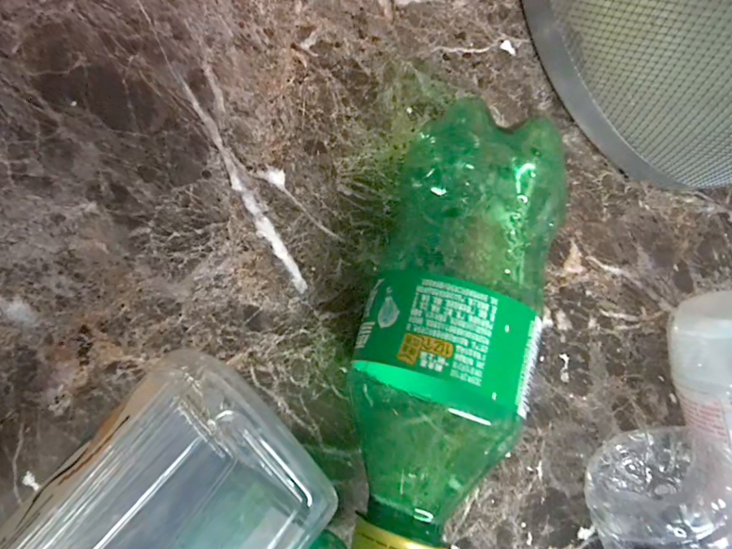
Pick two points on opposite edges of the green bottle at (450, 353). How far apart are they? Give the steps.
Actual size: about 5.8 cm
Edges: (357, 335), (531, 369)
Size in the image = sqrt((531 - 357)^2 + (369 - 335)^2) = 177 px
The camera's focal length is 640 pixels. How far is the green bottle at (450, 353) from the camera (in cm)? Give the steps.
Distance from the camera = focal length * actual size / size in the image = 640 * 5.8 / 177 = 21.0 cm
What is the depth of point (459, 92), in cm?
29.1
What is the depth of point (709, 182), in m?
0.326
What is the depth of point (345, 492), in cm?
24.2
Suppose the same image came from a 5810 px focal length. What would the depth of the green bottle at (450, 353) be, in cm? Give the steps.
Distance from the camera = focal length * actual size / size in the image = 5810 * 5.8 / 177 = 190.4 cm
